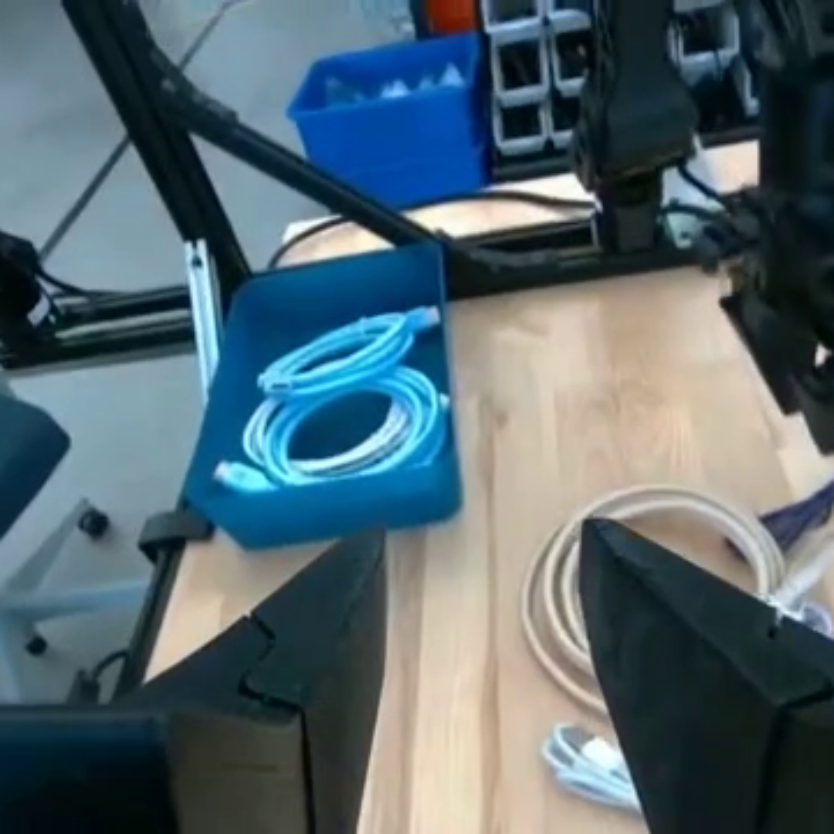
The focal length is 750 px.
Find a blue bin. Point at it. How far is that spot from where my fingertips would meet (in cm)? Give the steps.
Where the fingertips would meet: at (480, 549), depth ≈ 10.9 cm
Blue bin: at (362, 135), depth ≈ 224.0 cm
Ahead = object depth − fingertip depth = 224.0 − 10.9 = 213.1 cm
Right of the fingertips ≈ -14.7 cm
Down from the fingertips ≈ -87.8 cm
Straight-line distance = √(ahead² + right² + down²) = √(213.1² + (-14.7)² + (-87.8)²) = 230.9 cm
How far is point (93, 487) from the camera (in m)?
1.887
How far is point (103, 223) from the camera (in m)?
2.913
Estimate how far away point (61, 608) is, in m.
1.498
